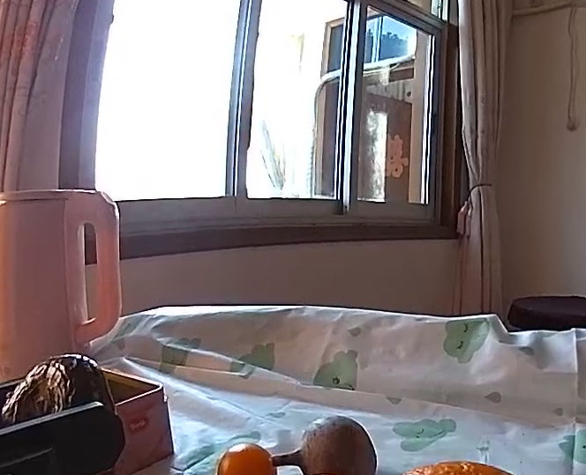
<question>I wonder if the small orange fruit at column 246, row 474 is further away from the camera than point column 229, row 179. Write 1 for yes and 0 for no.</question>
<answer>0</answer>
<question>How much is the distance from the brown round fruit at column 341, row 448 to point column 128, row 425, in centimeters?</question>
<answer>~14.9 centimeters</answer>
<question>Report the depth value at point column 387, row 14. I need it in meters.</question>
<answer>~2.206 meters</answer>
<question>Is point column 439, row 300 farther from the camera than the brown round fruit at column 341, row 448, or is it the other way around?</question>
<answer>point column 439, row 300</answer>
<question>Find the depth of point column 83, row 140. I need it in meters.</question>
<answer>~1.341 meters</answer>
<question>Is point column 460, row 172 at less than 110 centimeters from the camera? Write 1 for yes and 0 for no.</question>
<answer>0</answer>
